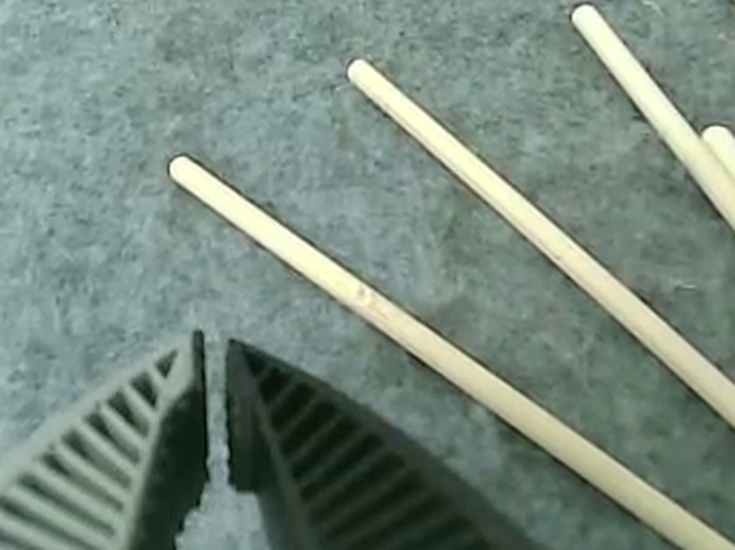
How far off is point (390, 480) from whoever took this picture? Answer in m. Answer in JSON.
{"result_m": 0.104}

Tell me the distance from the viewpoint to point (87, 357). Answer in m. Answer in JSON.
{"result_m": 0.190}

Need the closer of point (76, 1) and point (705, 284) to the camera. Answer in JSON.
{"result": "point (705, 284)"}

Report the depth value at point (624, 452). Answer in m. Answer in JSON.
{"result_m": 0.180}

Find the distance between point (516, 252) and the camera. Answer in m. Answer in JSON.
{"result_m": 0.196}

